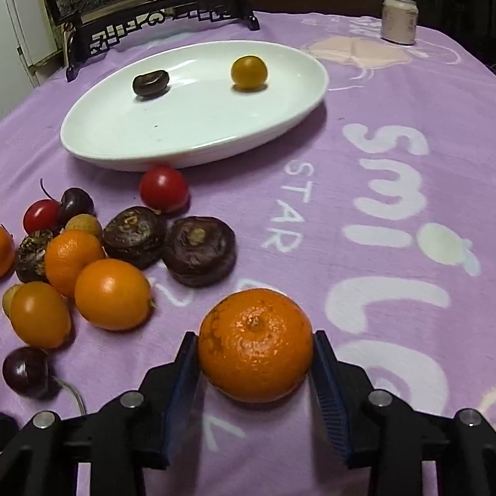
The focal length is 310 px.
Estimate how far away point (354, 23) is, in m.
0.492
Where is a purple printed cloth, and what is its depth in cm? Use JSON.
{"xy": [432, 230], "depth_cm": 16.9}
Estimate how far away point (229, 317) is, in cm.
10.9
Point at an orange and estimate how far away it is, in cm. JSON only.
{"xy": [255, 345], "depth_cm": 10.1}
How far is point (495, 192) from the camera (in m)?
0.184
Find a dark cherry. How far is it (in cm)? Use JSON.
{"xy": [26, 372], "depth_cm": 11.0}
